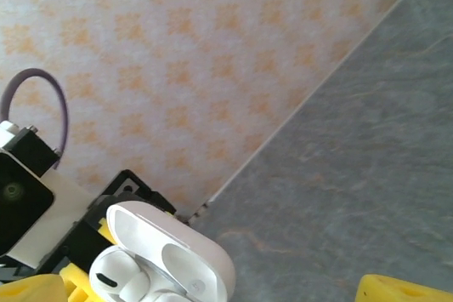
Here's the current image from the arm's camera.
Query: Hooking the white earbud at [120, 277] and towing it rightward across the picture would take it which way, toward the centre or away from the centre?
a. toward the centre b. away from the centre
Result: a.
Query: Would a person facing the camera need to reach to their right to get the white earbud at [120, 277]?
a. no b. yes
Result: b.
